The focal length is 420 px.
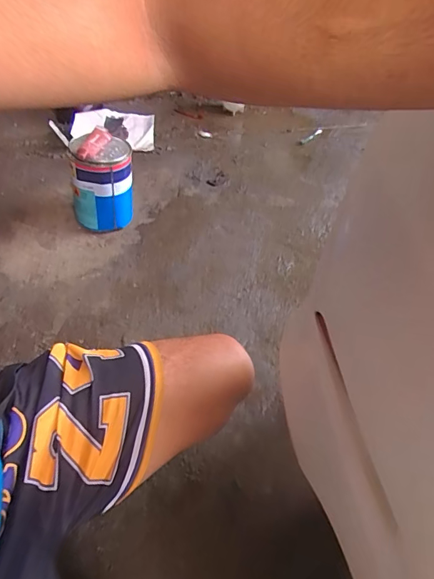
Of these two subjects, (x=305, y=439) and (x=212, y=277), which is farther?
(x=212, y=277)

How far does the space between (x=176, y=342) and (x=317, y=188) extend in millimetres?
988

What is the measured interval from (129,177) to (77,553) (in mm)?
841

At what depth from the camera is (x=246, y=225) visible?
1.275 metres

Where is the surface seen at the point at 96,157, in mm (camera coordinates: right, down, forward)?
(-293, -321, 1011)

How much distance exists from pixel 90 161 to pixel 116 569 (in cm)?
84.0

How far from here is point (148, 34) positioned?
0.208 meters

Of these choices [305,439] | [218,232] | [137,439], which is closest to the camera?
[305,439]

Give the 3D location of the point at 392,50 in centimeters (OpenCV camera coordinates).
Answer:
(6.5, -8.8, 15.3)

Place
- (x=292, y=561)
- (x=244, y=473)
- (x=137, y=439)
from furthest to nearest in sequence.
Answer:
(x=244, y=473) > (x=292, y=561) > (x=137, y=439)

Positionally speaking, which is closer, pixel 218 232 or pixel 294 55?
pixel 294 55

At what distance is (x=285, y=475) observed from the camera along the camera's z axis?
2.419 ft

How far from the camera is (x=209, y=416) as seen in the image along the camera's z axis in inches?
21.44

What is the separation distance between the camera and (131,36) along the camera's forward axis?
0.205 m

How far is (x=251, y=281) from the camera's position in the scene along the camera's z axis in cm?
108.8

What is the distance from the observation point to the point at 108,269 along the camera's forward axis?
1.065 m

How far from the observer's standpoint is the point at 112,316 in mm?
970

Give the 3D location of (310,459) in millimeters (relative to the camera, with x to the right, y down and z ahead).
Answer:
(85, 154, 377)

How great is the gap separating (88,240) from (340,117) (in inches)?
46.91

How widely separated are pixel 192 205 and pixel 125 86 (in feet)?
3.513

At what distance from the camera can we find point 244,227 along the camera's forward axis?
4.140 ft

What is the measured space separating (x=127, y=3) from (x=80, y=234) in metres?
0.997

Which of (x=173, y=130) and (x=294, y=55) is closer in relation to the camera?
(x=294, y=55)
